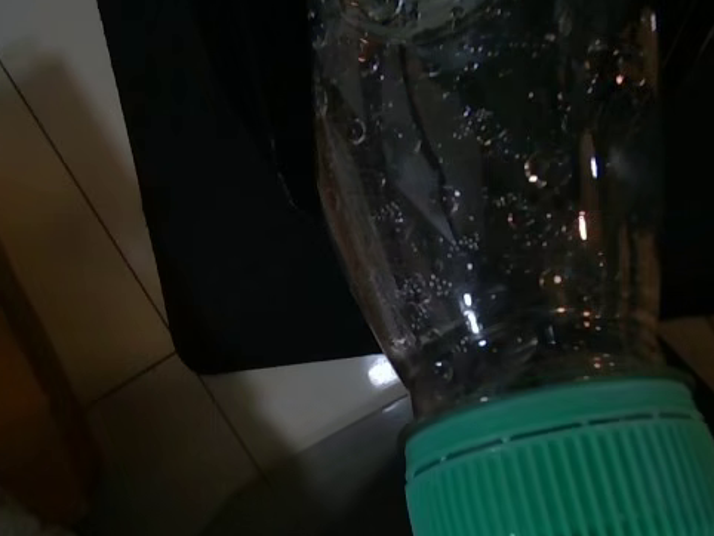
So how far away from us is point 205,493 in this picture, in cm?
83.6 cm
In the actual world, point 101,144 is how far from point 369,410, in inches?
19.8 in
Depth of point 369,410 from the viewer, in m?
0.755 m
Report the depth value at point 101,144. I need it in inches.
31.6 in
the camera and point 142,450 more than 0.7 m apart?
yes
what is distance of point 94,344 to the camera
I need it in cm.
84.6 cm
